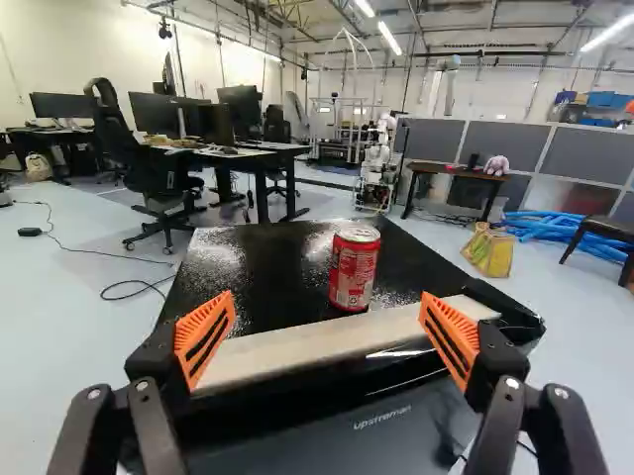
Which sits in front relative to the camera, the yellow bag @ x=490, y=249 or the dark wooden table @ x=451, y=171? the yellow bag
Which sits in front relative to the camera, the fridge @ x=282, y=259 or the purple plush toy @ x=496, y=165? the fridge
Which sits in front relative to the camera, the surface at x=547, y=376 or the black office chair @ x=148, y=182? the surface at x=547, y=376
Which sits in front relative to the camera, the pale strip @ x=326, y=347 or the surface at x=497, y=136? the pale strip @ x=326, y=347
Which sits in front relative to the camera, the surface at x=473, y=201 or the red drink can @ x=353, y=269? the red drink can @ x=353, y=269
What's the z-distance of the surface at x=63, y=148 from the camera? approximately 379.8 centimetres
